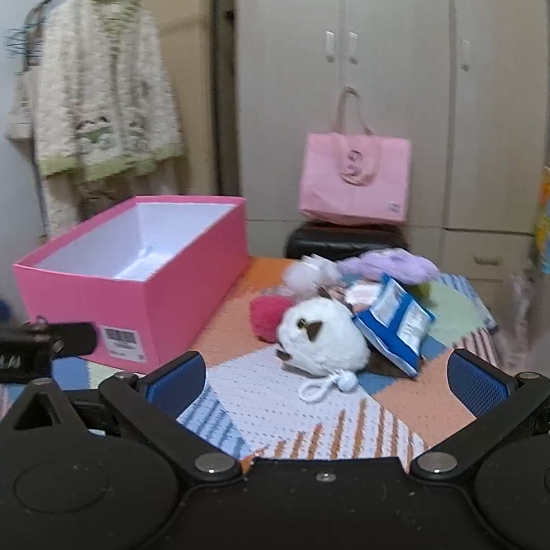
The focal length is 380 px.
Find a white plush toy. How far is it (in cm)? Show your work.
Pixel: (323, 336)
Edge pixels: (298, 303), (344, 391)
Size in the image = √((344 - 298)² + (391 - 303)²) = 99 px
Actual size ≈ 9.3 cm
Depth = focal length × actual size / size in the image = 380 × 9.3 / 99 = 35.7 cm
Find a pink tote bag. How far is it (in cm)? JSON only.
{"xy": [355, 182], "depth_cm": 108.9}
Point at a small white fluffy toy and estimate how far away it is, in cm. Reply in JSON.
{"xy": [308, 272], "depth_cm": 46.8}
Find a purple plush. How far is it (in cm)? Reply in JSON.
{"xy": [394, 267], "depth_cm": 44.4}
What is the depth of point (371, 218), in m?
1.085
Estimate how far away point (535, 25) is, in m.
0.900
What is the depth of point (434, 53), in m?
1.006
